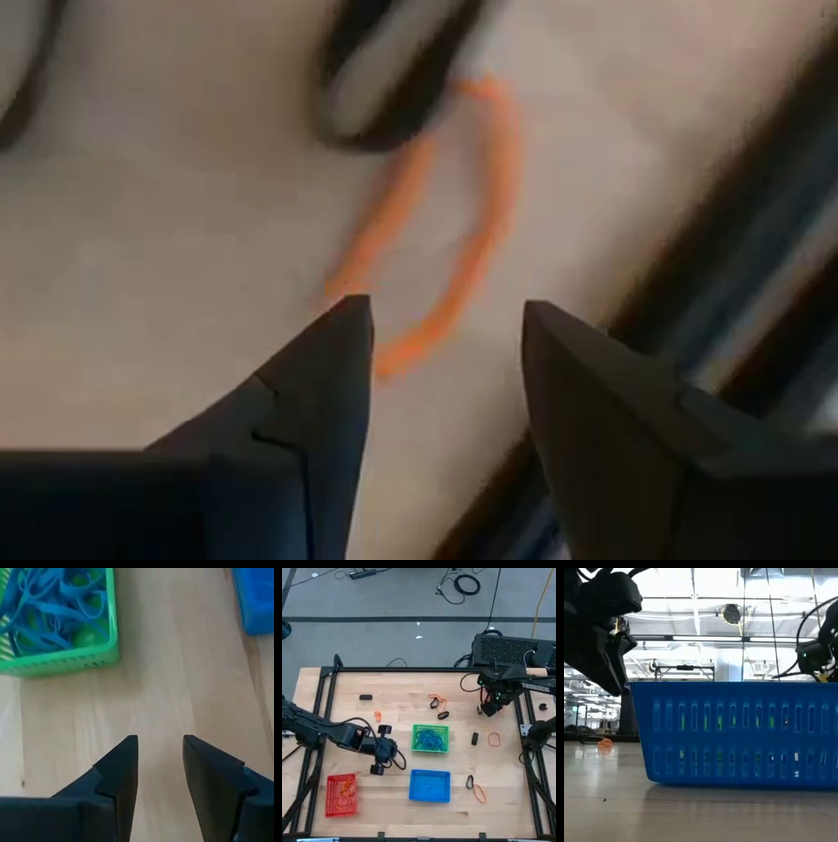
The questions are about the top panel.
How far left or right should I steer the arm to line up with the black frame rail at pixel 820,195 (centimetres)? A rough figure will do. 10cm right
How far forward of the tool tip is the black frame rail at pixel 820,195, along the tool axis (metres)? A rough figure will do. 0.05m
